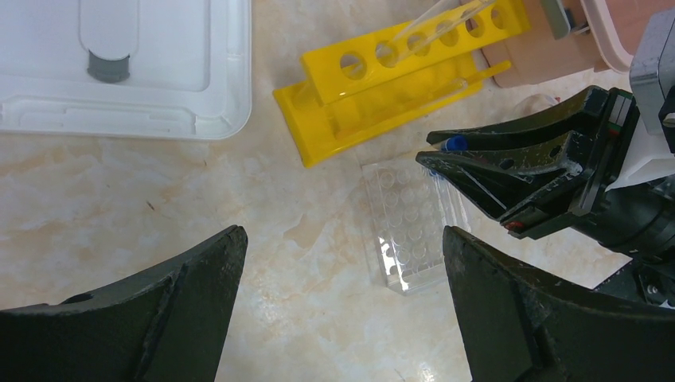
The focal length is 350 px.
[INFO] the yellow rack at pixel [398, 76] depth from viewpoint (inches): 11
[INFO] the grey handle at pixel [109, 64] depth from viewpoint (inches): 11
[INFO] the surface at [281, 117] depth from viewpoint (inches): 13
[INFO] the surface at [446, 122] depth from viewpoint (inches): 16
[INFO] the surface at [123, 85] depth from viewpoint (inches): 11
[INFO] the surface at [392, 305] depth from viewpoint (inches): 14
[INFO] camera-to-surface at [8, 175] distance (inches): 10
